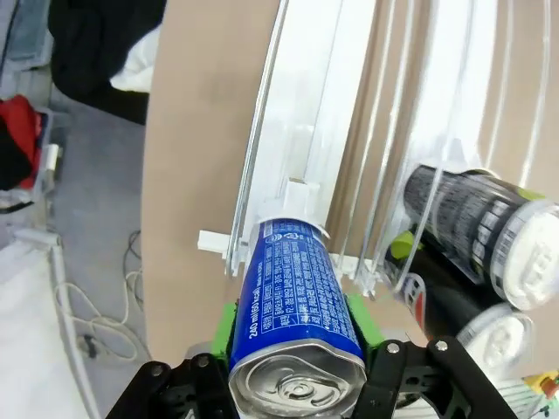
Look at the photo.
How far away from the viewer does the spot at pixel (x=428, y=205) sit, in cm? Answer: approx. 19.2 centimetres
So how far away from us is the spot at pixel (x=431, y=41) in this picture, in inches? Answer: approx. 8.2 inches
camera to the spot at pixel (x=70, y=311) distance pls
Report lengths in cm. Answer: approx. 132.7 centimetres
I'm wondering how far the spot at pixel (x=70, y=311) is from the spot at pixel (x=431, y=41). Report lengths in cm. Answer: approx. 176.5 centimetres
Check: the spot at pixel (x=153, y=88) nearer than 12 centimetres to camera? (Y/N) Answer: N
